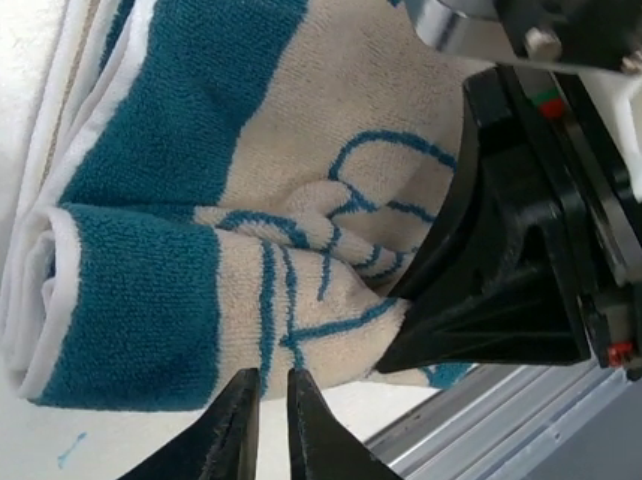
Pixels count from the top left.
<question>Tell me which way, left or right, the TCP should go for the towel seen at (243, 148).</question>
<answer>left</answer>
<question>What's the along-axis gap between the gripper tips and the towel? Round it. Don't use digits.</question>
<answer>nine centimetres</answer>
